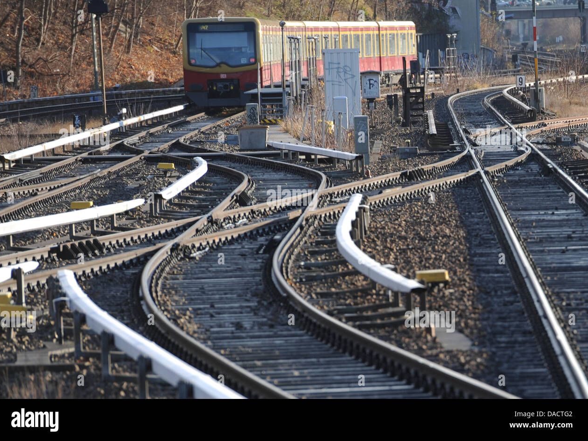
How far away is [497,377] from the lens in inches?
224

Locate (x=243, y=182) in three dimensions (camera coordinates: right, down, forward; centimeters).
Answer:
(-78, -59, 1425)

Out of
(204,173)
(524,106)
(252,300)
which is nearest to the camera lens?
(252,300)

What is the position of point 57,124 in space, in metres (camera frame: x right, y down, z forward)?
(-6.95, -2.82, 27.31)

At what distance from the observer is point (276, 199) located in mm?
13054

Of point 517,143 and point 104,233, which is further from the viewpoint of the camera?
point 517,143

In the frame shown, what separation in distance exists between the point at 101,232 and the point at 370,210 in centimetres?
350

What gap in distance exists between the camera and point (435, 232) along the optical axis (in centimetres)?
1048

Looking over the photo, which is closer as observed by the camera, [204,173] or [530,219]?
[530,219]

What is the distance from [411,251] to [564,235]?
1922mm

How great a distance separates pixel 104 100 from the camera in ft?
89.9

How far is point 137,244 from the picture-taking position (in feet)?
33.6

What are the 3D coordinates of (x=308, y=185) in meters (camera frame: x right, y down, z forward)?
(0.23, -0.54, 14.52)

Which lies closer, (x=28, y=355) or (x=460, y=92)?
(x=28, y=355)

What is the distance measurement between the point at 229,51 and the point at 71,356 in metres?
23.3

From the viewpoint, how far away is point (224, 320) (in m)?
7.29

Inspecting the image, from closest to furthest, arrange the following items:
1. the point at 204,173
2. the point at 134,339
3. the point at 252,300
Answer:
the point at 134,339
the point at 252,300
the point at 204,173

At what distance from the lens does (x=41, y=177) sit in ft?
53.2

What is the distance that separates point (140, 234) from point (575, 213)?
5.33 metres

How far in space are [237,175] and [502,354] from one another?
32.3 feet

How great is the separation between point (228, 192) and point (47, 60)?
3223 cm

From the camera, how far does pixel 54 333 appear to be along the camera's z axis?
23.2 ft

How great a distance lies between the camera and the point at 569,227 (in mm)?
10648
